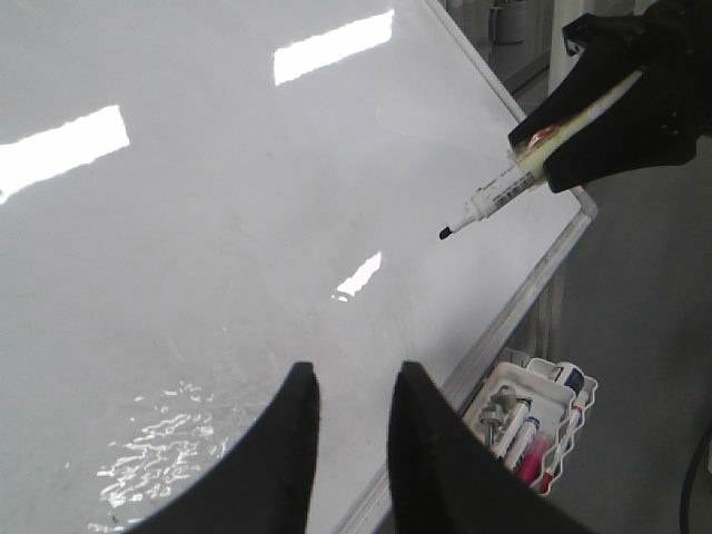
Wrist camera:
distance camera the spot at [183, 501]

Depth: 68 millimetres.

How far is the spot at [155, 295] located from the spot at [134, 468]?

Straight line: 87 millimetres.

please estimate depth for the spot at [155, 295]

I'd say 298 millimetres.

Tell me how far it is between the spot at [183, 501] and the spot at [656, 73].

It's about 283 millimetres.

